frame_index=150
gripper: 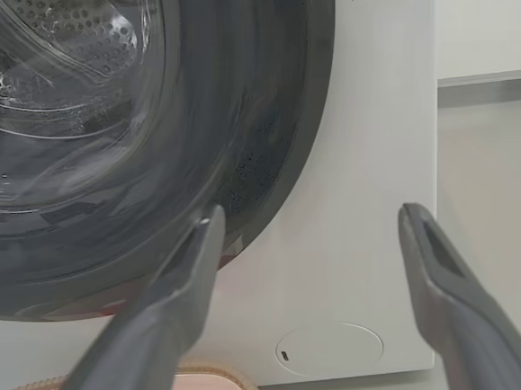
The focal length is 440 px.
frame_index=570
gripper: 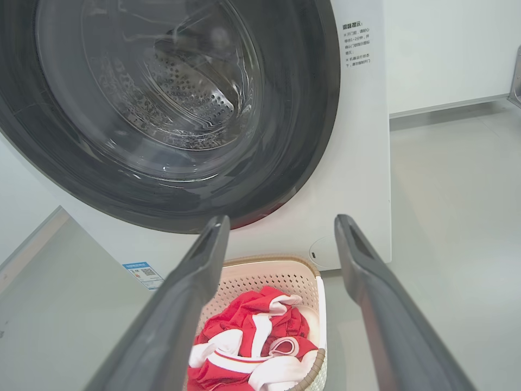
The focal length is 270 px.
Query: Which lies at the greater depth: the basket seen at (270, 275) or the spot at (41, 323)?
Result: the spot at (41, 323)
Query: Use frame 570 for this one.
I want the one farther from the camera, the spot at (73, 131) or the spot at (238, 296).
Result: the spot at (238, 296)
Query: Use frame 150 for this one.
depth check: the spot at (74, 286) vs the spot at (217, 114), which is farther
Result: the spot at (74, 286)
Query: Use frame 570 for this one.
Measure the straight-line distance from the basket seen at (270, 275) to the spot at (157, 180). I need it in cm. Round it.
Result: 27cm
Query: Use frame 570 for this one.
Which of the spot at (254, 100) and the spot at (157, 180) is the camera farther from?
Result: the spot at (157, 180)
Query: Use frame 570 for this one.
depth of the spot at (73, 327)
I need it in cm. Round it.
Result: 80cm
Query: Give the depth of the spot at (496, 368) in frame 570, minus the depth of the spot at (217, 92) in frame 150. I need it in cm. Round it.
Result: 6cm
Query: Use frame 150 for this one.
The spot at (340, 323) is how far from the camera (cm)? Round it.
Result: 44cm
